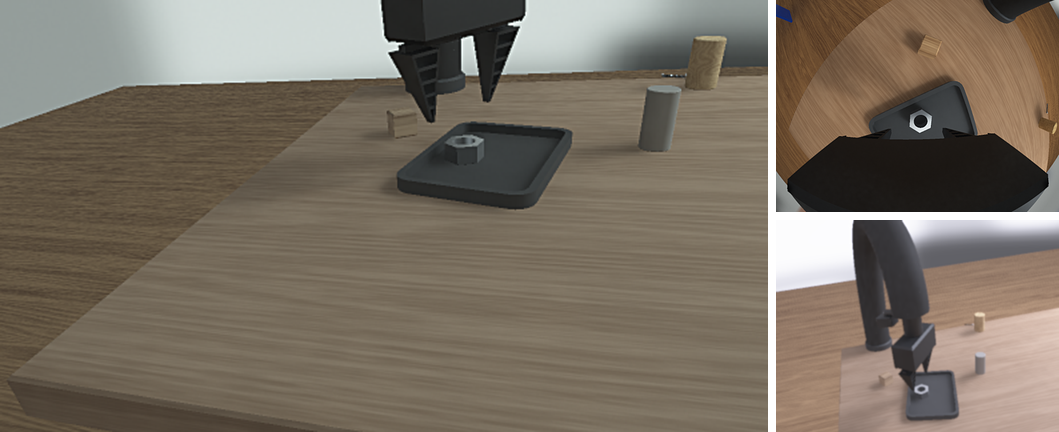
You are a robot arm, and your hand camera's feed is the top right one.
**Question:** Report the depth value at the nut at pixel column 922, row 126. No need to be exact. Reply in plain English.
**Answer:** It's about 0.19 metres away.

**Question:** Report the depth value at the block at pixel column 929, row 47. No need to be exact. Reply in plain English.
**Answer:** It's about 0.15 metres away.

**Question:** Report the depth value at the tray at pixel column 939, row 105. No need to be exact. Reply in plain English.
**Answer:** It's about 0.19 metres away.

